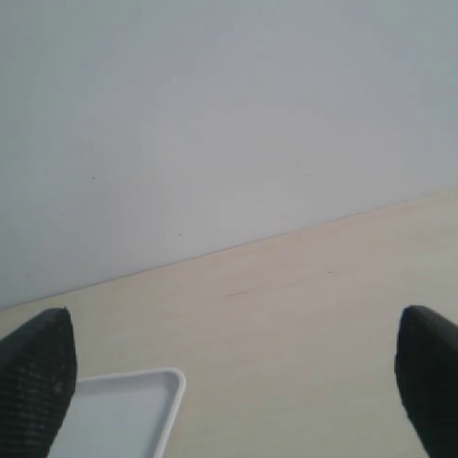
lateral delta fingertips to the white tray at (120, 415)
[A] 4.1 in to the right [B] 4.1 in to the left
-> B
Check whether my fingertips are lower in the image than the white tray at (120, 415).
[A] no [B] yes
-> A
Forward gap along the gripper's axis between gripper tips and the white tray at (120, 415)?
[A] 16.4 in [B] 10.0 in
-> B
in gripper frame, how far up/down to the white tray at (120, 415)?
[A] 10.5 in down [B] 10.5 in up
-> A
